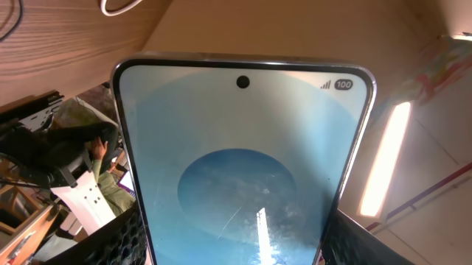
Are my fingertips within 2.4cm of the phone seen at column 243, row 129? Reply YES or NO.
NO
